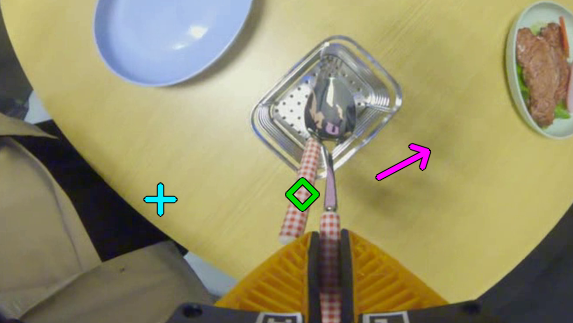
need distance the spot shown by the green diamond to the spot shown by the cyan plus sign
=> About 9.8 inches
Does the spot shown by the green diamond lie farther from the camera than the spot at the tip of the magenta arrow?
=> No
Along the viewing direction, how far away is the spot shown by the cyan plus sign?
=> About 13.6 inches
